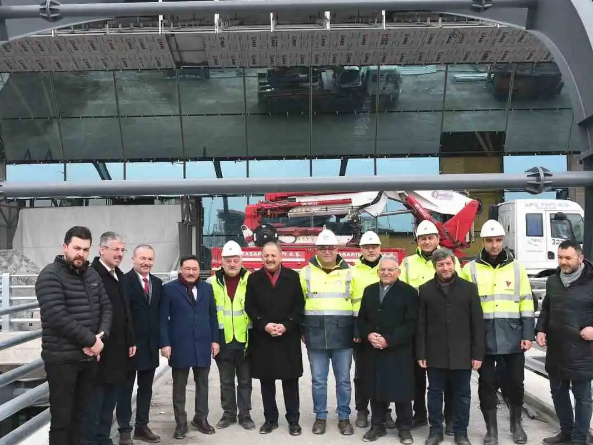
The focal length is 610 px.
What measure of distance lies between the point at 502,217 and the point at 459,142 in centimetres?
324

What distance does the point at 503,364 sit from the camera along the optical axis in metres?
5.47

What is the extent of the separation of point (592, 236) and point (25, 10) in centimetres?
517

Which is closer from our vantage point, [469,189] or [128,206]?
[469,189]

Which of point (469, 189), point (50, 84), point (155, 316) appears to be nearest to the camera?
point (469, 189)

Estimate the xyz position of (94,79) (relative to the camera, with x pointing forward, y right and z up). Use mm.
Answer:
(19013, -6294, 4445)

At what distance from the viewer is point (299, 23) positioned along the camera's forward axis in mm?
17018

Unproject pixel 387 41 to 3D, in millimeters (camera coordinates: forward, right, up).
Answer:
(17121, 2508, 5018)

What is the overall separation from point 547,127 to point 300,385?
15041mm

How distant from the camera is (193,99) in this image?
1930cm

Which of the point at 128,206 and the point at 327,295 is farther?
the point at 128,206

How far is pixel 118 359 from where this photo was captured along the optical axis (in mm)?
4760

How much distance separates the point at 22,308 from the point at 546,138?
18.9 metres

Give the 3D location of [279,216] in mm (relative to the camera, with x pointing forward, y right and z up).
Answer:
(16917, -479, 176)

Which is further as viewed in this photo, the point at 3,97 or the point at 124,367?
the point at 3,97

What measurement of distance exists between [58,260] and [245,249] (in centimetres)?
1151

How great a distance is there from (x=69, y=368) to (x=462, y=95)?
17665mm

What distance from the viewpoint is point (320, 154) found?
20.0 m

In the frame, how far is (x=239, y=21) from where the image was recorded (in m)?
17.4

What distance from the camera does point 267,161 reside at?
65.9ft

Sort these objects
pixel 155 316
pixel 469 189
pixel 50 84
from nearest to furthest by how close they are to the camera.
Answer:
pixel 469 189, pixel 155 316, pixel 50 84

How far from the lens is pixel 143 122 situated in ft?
64.3

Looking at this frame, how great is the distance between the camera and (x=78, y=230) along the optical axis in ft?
13.1
